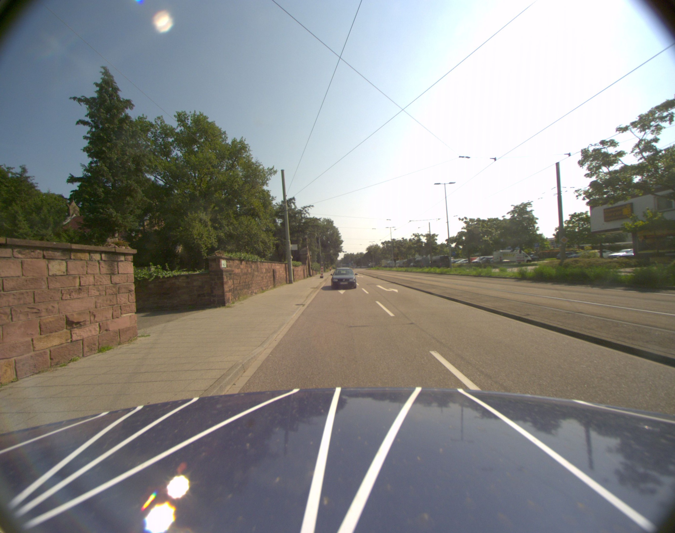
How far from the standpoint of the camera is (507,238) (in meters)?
39.0

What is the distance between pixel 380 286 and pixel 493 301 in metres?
9.67

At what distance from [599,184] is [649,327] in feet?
54.8

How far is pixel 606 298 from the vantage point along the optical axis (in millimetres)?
8162

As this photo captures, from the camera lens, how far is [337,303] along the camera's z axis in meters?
10.4

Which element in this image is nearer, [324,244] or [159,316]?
[159,316]

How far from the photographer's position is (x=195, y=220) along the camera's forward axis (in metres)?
20.8

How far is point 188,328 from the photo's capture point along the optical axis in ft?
22.3

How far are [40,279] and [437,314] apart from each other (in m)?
8.89

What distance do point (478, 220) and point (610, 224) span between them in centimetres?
1603

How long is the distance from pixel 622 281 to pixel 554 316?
6535mm

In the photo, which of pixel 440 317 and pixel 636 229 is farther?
pixel 636 229

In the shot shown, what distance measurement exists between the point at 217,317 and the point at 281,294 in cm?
563

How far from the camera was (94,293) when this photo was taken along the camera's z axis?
4389mm

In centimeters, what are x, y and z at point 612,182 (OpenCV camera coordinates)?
(1846, -583, 1602)

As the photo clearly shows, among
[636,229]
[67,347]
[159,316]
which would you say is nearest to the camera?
[67,347]

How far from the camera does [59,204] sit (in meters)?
17.7

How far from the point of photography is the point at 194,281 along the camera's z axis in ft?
32.7

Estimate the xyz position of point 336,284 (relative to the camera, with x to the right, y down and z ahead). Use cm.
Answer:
(-13, 101, 1564)

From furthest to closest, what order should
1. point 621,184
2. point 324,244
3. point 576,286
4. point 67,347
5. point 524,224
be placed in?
point 324,244
point 524,224
point 621,184
point 576,286
point 67,347

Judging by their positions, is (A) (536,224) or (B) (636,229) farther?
(A) (536,224)

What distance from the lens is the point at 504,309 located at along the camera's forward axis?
756 cm

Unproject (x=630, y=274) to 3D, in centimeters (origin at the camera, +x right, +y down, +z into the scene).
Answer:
(1132, 21, 919)
